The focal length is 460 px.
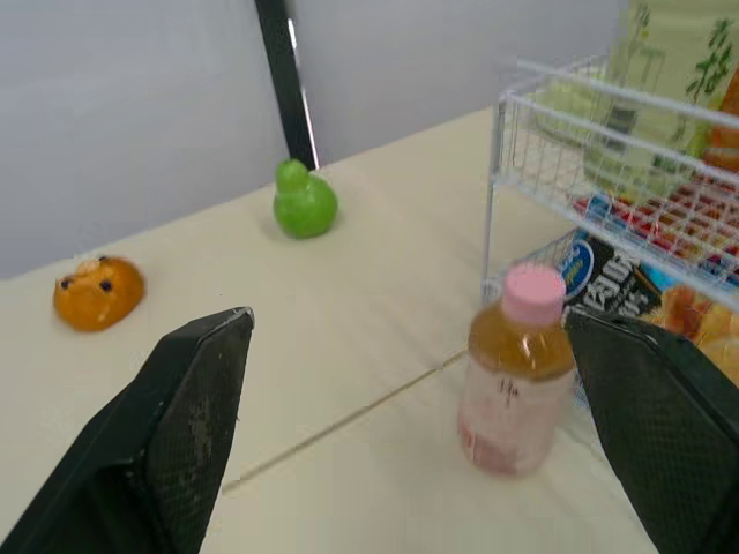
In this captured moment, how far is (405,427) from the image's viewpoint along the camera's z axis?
333 mm

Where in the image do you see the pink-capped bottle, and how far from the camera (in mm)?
[516, 369], 230 mm

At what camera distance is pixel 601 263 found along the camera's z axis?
0.314m

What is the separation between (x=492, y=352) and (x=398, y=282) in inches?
8.77

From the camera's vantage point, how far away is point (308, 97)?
74.9cm

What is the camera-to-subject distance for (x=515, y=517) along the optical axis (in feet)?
0.910

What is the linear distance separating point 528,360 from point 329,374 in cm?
19.0

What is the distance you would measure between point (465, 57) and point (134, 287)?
2.264ft

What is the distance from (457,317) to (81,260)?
455 mm

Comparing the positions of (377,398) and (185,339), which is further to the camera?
(377,398)

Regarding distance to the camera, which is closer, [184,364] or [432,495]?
[184,364]

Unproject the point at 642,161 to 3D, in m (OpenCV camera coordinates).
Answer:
(0.150, -0.064, 0.250)

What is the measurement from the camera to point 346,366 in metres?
0.380

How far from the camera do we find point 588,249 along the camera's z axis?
0.326 m

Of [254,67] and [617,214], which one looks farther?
[254,67]

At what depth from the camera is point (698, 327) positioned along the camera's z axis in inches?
10.60

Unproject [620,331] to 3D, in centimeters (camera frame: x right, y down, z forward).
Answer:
(4.5, 1.0, 8.1)

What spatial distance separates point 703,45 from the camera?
209 mm
